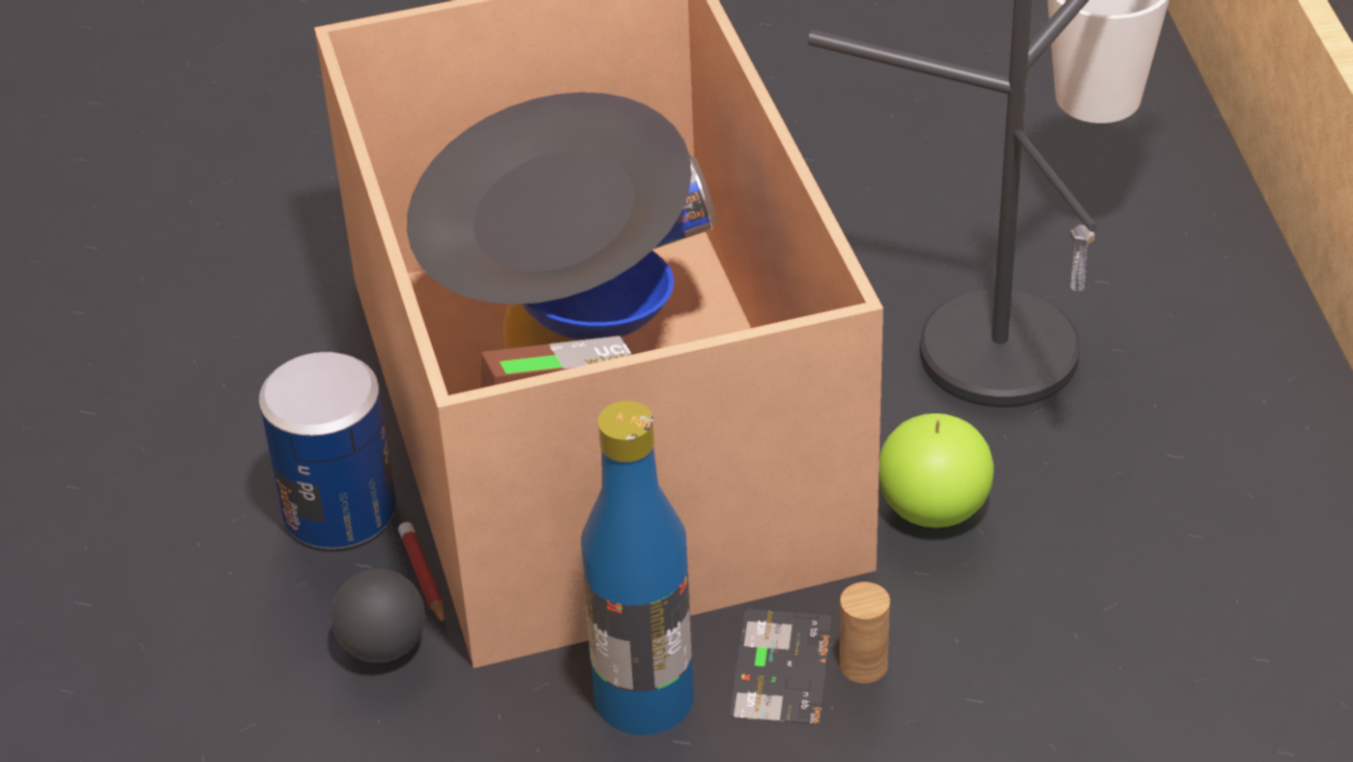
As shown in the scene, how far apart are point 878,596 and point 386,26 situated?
19.94 inches

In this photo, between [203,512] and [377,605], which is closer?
[377,605]

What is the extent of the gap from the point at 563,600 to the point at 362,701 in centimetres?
13.6

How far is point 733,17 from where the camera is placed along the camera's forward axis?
2.055 m

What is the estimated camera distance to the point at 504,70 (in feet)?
5.712

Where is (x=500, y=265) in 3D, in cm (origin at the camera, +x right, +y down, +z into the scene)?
(-11.2, -7.3, 162.3)

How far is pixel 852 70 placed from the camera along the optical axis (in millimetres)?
1998

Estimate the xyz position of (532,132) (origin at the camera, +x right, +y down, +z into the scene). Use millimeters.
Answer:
(-95, -163, 1689)

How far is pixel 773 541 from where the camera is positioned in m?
1.567

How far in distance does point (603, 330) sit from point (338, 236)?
1.168 feet

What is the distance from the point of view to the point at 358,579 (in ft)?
5.081

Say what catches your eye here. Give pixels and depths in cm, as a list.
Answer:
- ball [378, 615]: 153.3 cm
- plate [549, 197]: 165.5 cm

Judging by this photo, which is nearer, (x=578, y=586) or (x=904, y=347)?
(x=578, y=586)

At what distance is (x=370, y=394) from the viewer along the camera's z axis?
158.7cm

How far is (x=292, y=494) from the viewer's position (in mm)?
1613

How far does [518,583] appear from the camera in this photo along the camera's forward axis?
60.13 inches

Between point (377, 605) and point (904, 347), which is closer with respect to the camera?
point (377, 605)

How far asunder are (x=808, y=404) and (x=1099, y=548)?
0.244m
